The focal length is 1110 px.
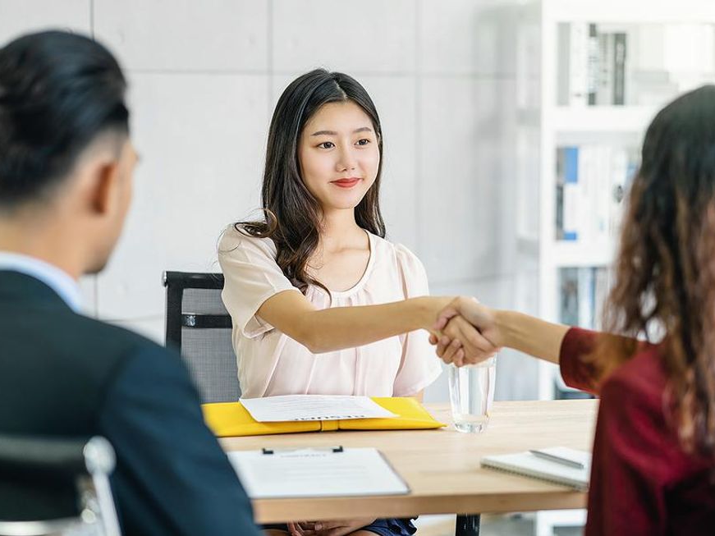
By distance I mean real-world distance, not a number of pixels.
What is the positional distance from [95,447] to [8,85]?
414 millimetres

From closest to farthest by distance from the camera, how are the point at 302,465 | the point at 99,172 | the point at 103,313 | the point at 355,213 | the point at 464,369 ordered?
the point at 99,172
the point at 302,465
the point at 464,369
the point at 355,213
the point at 103,313

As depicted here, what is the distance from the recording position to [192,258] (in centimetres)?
359

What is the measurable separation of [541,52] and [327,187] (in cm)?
154

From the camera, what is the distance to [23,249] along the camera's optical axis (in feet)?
3.95

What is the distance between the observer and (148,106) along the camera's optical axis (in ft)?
11.4

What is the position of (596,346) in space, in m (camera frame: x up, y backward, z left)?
(-0.13, -1.85, -0.40)

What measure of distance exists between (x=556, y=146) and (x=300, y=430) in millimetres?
2235

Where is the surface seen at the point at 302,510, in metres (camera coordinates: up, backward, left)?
(-0.35, -1.60, 0.08)

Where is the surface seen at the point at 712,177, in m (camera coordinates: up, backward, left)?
(0.11, -1.32, -0.42)

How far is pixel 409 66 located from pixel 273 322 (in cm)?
180

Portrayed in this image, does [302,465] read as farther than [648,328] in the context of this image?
Yes

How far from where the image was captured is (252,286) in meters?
2.46

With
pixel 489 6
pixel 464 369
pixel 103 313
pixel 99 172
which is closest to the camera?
pixel 99 172

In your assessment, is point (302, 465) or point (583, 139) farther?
point (583, 139)

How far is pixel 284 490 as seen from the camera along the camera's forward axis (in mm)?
1637

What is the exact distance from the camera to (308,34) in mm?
3774

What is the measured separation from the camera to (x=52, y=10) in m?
3.27

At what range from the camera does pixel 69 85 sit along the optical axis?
1163 mm

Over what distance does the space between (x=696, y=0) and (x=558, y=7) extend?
54 cm

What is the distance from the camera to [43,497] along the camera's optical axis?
105 cm

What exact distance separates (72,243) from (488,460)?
863mm

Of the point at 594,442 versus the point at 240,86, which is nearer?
the point at 594,442
